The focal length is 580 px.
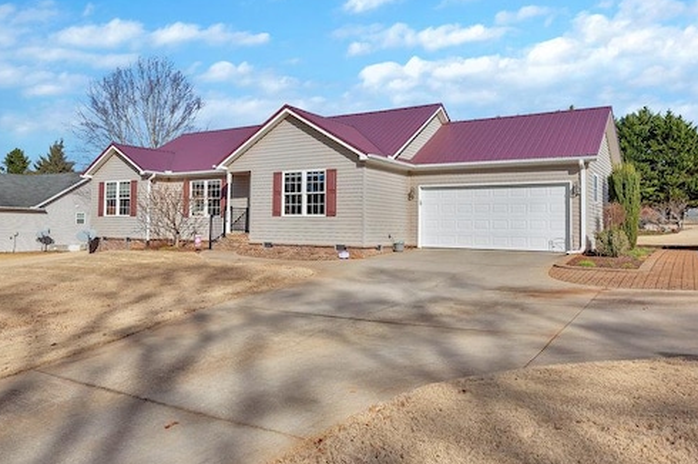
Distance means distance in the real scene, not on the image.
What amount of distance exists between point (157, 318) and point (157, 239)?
608 inches

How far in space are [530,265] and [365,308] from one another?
7.00 meters

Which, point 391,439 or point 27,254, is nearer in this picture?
point 391,439

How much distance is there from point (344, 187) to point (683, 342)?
40.1ft

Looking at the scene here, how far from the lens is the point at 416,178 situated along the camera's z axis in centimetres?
2023

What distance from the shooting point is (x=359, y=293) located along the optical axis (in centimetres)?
1124

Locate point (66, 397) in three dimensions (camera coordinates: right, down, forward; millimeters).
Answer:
(-2731, 1602, 5554)

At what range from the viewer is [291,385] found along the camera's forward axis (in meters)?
5.68

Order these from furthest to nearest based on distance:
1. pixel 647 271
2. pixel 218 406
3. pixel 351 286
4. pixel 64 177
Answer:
1. pixel 64 177
2. pixel 647 271
3. pixel 351 286
4. pixel 218 406

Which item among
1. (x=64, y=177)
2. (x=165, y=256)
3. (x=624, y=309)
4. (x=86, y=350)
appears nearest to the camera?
(x=86, y=350)

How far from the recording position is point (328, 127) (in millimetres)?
18515

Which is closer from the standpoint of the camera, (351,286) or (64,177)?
(351,286)

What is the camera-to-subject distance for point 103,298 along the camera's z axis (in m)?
10.5

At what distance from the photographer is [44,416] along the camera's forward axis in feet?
16.7

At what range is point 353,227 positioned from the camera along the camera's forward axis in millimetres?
18027

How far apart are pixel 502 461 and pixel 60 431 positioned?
3.46m

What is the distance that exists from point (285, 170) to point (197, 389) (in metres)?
14.2

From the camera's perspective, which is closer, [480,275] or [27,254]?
[480,275]

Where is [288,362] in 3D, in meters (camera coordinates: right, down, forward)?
(-0.68, 1.44, 6.50)

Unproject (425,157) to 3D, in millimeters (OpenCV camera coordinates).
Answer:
(2611, -2590, 20251)

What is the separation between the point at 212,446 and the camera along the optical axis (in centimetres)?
434

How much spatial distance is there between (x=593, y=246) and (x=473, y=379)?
1454 centimetres

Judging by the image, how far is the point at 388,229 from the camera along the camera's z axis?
19.1 m
